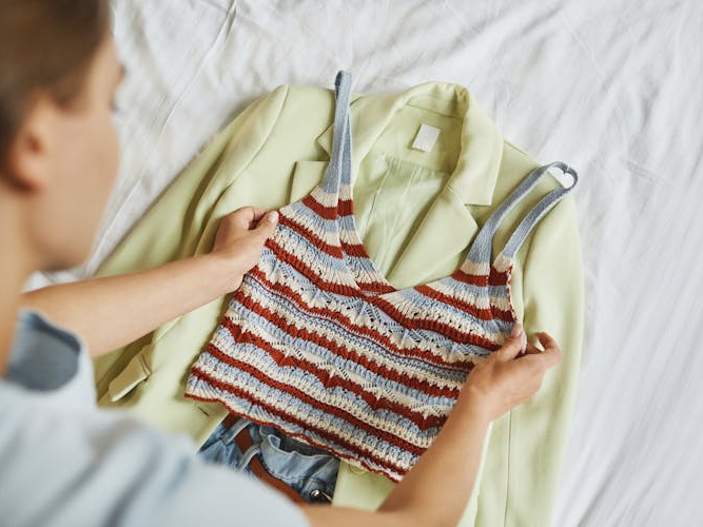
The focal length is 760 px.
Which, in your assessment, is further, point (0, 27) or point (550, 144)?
point (550, 144)

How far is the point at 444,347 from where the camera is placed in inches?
42.9

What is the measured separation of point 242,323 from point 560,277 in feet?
1.56

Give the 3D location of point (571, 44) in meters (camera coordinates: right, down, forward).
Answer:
(0.38, -0.38, 1.30)

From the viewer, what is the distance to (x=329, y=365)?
1.10 m

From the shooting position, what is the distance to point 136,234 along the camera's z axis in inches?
47.4

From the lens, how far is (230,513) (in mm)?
542

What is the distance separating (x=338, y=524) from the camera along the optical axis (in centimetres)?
68

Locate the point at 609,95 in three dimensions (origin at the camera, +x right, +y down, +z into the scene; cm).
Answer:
(44, -28, 128)

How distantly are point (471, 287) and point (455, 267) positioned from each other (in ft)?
0.18

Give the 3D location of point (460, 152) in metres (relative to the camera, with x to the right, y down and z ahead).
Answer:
(0.17, -0.18, 1.20)

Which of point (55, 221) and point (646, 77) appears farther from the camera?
point (646, 77)

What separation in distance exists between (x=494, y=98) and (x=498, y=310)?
404mm

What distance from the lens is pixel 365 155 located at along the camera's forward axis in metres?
1.21

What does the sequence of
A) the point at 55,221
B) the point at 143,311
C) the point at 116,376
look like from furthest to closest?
the point at 116,376
the point at 143,311
the point at 55,221

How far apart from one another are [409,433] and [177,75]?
748 mm

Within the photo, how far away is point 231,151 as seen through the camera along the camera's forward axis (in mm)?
1198

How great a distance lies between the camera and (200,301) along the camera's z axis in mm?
1058

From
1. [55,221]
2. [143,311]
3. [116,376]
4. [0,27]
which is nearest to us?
[0,27]

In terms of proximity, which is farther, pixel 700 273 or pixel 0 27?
pixel 700 273

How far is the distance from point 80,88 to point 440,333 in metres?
0.66

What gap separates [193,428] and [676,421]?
738 millimetres

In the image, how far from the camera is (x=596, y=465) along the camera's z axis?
117 cm
